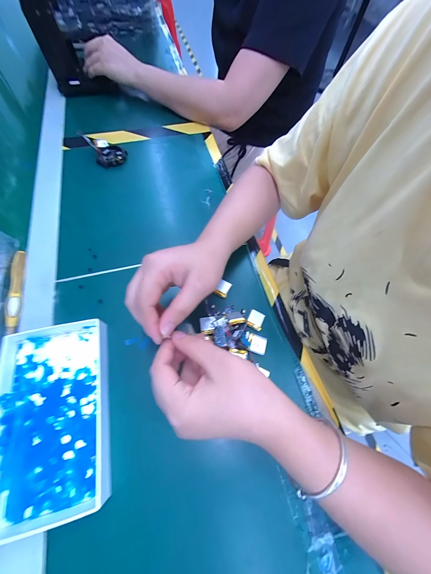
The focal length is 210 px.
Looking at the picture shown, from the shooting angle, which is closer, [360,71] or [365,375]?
[360,71]

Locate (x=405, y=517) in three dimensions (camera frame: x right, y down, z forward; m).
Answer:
(0.137, 0.166, 0.153)

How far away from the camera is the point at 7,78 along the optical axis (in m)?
0.99

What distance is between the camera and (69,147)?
1.394 ft

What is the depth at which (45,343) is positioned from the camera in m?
0.25

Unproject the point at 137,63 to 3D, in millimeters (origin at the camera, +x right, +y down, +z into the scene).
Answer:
(-168, -483, 459)

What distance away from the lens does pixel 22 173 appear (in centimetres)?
55.0

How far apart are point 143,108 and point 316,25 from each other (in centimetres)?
37.0

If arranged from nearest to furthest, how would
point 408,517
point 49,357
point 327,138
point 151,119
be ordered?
point 408,517
point 327,138
point 49,357
point 151,119

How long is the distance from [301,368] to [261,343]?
5.6 cm

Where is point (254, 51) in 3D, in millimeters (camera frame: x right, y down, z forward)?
(70, -428, 385)

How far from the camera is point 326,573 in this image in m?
0.19

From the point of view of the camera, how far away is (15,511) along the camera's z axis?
0.20 m

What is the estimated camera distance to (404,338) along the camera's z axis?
0.19 m

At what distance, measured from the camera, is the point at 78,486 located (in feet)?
0.67

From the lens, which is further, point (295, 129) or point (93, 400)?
point (295, 129)

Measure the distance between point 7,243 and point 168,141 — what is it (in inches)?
13.44

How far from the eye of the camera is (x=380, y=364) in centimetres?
21.0

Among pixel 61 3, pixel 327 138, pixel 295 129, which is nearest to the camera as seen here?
pixel 327 138

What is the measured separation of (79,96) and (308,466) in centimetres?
77.8

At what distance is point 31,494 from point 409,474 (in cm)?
34.4

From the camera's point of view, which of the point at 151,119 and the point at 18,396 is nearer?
the point at 18,396
